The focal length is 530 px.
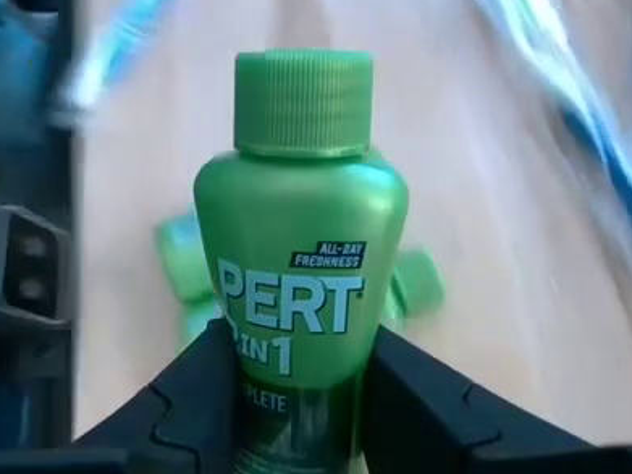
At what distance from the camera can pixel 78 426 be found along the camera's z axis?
0.209 m

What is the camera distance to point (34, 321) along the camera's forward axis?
0.645 feet

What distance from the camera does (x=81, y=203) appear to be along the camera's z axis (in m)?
0.243

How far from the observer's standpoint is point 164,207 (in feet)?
0.781

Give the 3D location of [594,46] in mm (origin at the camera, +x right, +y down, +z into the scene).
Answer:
(117, -81, 241)

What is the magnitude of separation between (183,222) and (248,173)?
13.7cm

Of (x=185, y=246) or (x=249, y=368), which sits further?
(x=185, y=246)

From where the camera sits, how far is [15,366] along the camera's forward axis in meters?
0.214

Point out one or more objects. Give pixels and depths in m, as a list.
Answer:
- bright green bottle [299,264]: 0.079 m

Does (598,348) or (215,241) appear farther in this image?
(598,348)

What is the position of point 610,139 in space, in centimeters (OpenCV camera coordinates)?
(11.3, -3.8, 22.1)

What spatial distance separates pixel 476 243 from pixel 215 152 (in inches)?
4.75

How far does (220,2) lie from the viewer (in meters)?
0.275

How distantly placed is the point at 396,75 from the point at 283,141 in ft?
0.609

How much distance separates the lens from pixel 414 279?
0.648 ft

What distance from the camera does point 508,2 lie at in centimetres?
24.8

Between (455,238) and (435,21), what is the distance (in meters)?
0.107

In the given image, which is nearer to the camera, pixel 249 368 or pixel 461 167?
pixel 249 368
